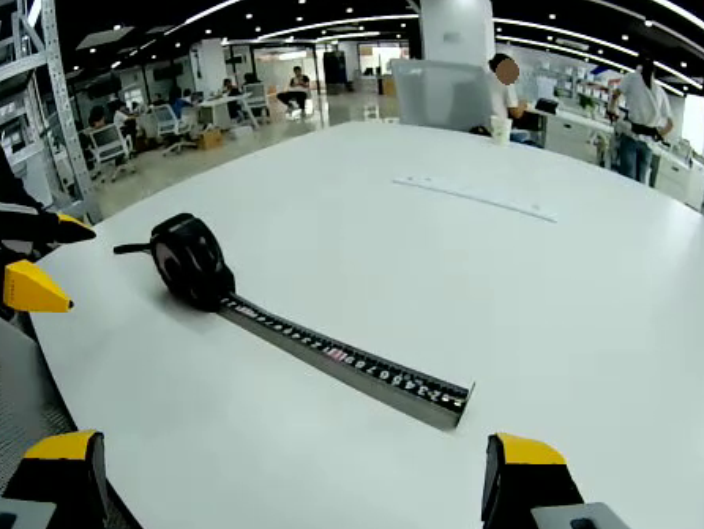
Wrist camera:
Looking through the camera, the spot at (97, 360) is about 235 mm away.
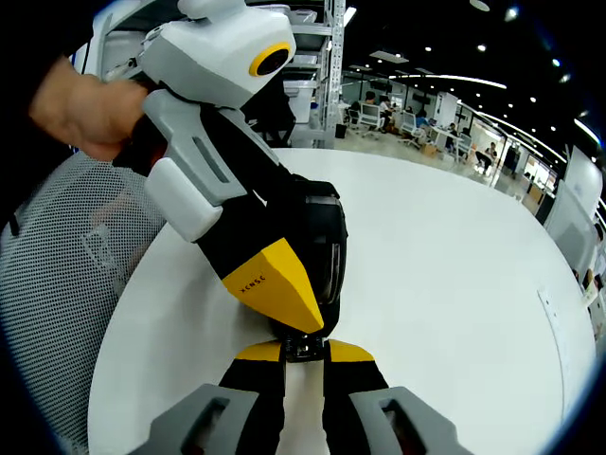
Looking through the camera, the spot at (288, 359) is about 112 mm away.
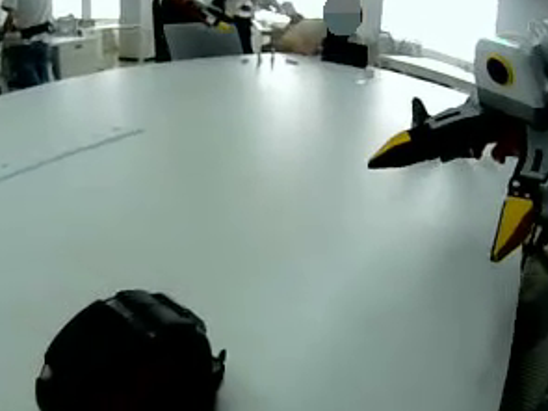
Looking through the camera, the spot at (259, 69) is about 1334 mm away.
